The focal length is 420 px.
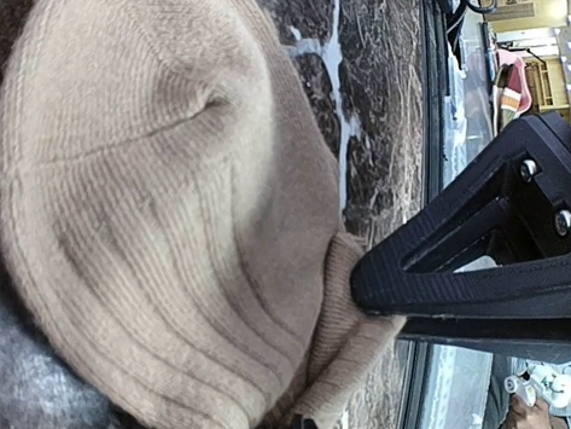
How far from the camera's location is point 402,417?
0.674ft

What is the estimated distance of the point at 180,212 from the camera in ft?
0.228

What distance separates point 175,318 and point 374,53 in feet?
0.486

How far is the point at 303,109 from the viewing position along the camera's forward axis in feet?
0.365

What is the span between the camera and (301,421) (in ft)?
0.273

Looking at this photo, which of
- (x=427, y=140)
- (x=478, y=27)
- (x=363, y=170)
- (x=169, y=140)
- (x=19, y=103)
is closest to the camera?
(x=19, y=103)

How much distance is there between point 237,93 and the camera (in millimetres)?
82

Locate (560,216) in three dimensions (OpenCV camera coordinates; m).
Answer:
(0.077, 0.001, 0.099)

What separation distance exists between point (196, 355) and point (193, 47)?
0.193ft

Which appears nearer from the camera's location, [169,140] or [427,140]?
[169,140]

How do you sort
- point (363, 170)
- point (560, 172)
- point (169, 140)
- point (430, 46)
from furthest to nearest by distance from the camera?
point (430, 46) > point (363, 170) > point (560, 172) > point (169, 140)

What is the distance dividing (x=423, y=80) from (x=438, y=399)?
0.216 m

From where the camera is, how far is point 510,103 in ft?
1.936

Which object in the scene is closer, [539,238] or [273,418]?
[273,418]

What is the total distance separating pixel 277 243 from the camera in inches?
3.84

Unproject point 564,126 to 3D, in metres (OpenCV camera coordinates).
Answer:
(0.091, -0.029, 0.112)

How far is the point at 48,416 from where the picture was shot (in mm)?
54

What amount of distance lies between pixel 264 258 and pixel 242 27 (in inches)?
2.06

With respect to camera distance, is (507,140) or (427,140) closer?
(507,140)

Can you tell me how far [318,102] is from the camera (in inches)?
5.00

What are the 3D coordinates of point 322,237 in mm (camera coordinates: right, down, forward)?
(10, 6, 115)

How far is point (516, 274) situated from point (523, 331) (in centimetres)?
2.2
